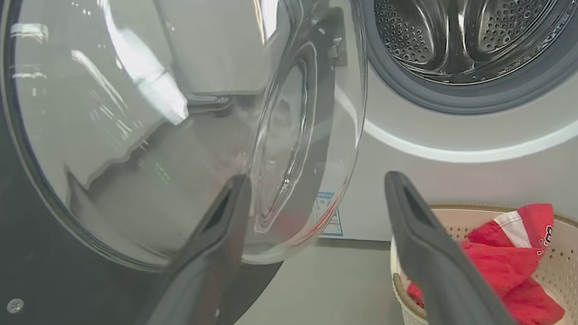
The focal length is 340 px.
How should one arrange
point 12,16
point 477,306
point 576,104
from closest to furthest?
point 477,306
point 12,16
point 576,104

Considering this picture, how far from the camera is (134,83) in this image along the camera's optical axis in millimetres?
182

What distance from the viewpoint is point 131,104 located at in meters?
0.184

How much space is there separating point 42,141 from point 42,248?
53 mm

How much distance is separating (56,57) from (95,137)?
0.139 ft

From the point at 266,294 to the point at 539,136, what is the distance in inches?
19.84

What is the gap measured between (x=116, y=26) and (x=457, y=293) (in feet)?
0.609

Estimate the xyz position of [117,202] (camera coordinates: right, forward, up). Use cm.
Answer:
(-9.4, 19.8, -2.2)

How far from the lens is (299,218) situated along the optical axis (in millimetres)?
265

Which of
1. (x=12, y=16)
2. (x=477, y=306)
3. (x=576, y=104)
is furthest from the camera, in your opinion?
(x=576, y=104)

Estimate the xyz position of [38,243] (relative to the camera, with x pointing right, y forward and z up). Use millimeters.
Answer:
(-121, 177, -39)

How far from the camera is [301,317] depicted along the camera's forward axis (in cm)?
58.8

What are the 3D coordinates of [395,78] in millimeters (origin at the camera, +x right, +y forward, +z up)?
(153, 477, 120)

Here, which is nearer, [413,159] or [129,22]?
[129,22]

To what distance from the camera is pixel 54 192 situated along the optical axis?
0.178m

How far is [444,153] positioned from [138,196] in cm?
44.8

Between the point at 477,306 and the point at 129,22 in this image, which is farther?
the point at 129,22

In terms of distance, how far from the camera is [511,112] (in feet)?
1.496

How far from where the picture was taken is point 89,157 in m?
0.182

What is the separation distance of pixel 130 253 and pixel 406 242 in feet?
0.609

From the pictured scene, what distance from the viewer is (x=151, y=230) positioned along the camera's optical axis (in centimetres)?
21.6

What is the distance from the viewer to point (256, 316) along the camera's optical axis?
1.988ft

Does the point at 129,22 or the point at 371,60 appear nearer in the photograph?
the point at 129,22
